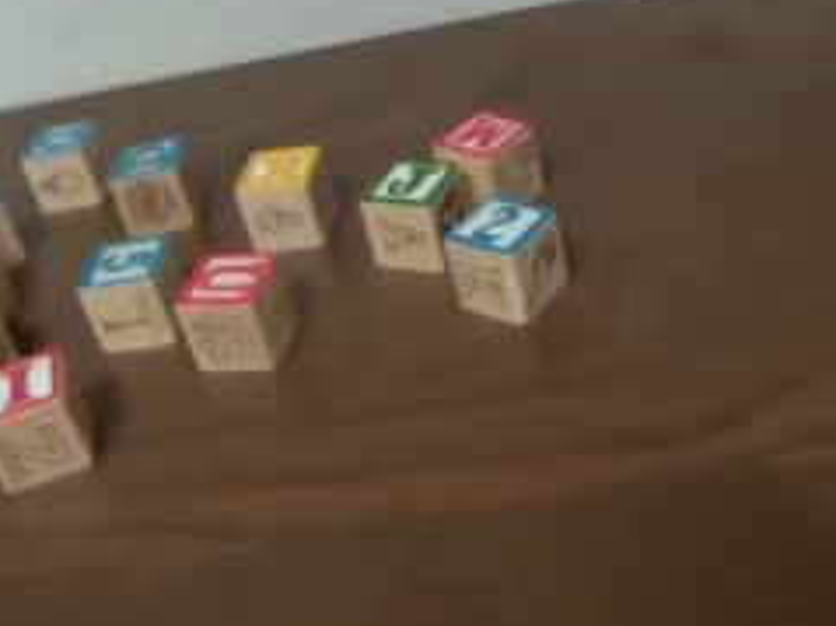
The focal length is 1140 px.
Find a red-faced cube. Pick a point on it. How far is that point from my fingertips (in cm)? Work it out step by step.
Where the fingertips would meet: pixel (430, 599), depth: about 9.5 cm
Red-faced cube: pixel (29, 410), depth: about 35.2 cm
Forward = object depth - fingertip depth = 35.2 - 9.5 = 25.7 cm
Right of the fingertips: about -12.5 cm
Down from the fingertips: about 3.6 cm
Total distance = sqrt(forward^2 + right^2 + down^2) = sqrt(25.7^2 + (-12.5)^2 + 3.6^2) = 28.8 cm
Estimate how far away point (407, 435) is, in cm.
35.0
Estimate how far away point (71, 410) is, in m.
0.357
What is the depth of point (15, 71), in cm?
63.4
